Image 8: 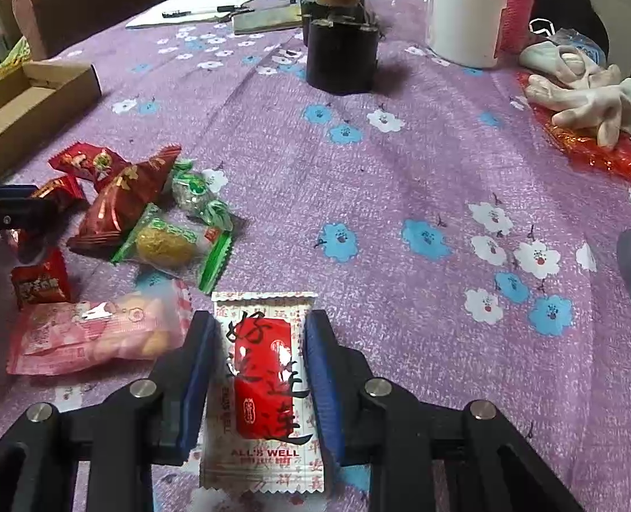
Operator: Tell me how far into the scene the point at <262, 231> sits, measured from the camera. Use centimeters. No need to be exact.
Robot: Looks like 18 cm.
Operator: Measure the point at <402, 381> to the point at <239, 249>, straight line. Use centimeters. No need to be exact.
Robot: Looks like 10 cm.
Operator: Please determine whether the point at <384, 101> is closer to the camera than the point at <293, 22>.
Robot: Yes.
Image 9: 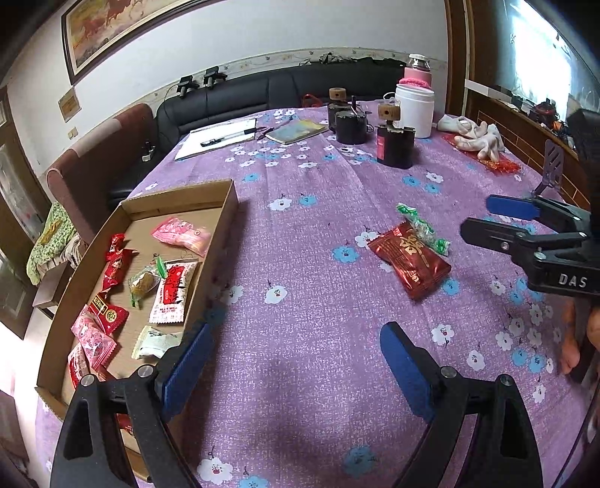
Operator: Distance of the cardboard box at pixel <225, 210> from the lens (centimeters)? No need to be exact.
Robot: It's 23 cm away.
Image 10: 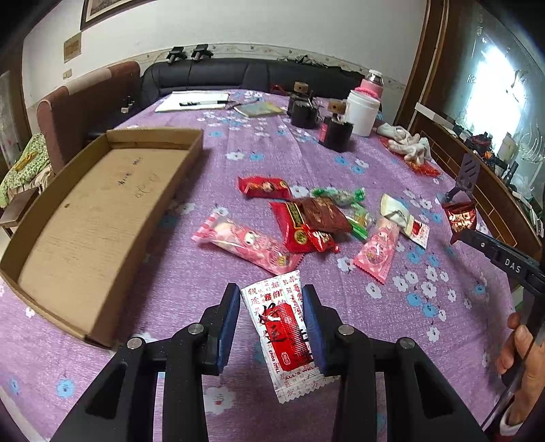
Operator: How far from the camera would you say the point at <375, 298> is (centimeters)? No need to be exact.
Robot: The camera is 18 cm from the point at <375, 298>.
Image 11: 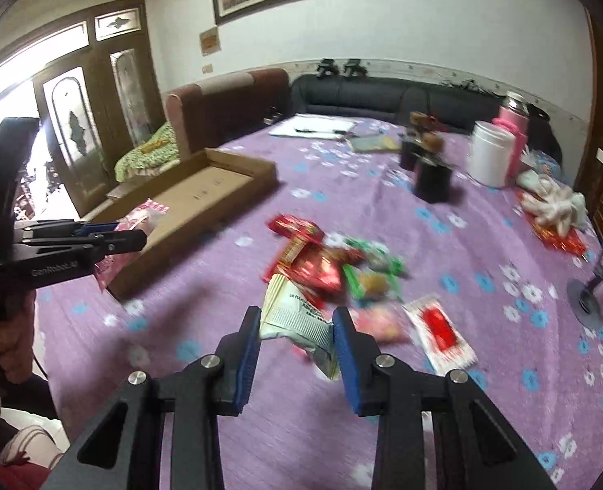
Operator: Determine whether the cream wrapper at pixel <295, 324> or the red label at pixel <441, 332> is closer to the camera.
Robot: The cream wrapper is nearer the lens.
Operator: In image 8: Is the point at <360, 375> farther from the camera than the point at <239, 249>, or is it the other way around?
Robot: The point at <239, 249> lies farther out.
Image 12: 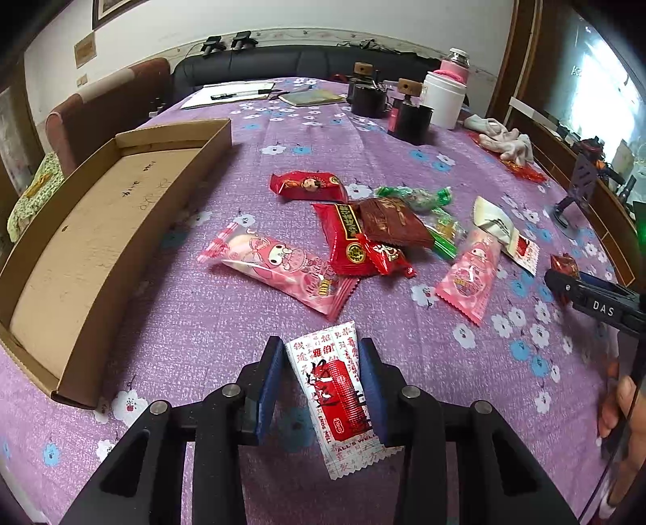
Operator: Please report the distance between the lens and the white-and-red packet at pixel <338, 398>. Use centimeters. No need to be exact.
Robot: 10 cm or so.
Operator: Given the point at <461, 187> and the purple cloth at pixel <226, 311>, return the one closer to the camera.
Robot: The purple cloth at pixel <226, 311> is closer.
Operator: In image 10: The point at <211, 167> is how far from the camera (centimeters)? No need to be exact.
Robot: I'd say 27 cm.
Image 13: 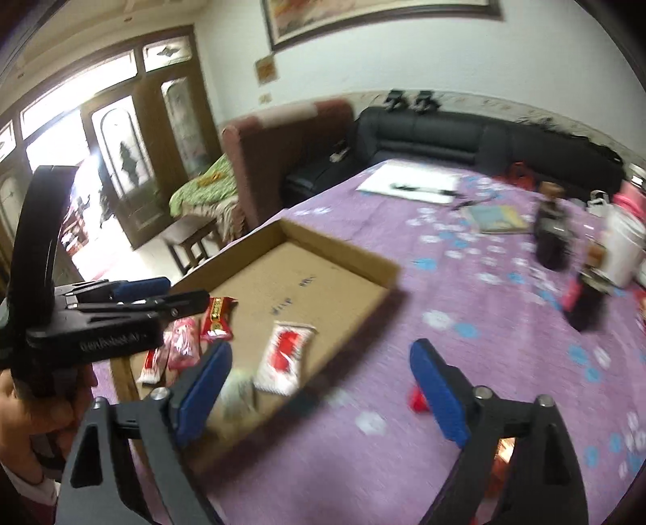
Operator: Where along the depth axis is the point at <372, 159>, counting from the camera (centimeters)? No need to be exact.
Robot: Close to 142 cm.
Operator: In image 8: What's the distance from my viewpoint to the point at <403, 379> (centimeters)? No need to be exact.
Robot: 13 cm from the camera.
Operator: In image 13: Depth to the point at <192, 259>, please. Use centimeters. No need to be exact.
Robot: That's 120 cm.
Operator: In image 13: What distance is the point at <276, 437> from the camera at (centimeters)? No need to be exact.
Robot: That's 16 cm.
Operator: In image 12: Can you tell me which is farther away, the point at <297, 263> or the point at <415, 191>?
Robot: Looks like the point at <415, 191>.
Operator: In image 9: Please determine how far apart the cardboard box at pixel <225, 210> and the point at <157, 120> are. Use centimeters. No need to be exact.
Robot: 157 cm
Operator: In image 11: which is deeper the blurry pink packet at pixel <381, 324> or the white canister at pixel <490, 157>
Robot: It's the white canister.
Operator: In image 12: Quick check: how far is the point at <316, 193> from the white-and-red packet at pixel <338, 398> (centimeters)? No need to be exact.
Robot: Close to 15 cm.
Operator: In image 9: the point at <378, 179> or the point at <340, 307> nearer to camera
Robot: The point at <340, 307> is the nearer one.
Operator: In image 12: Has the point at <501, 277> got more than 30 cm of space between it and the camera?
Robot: No.
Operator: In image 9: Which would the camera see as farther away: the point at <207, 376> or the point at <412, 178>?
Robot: I think the point at <412, 178>.
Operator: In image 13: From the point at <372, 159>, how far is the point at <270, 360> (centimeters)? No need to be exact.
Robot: It's about 148 cm.
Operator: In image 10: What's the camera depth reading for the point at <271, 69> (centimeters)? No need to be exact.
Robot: I'd say 111 cm.
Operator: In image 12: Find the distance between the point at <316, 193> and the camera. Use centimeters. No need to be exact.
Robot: The point at <316, 193> sits about 19 cm away.
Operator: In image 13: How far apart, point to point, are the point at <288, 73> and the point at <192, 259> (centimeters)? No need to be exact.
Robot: They're about 182 cm apart.
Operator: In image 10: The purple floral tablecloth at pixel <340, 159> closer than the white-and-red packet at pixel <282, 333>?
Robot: No.
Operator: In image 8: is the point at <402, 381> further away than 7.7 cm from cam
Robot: Yes.
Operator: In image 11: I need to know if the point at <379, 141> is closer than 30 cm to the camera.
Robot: No.
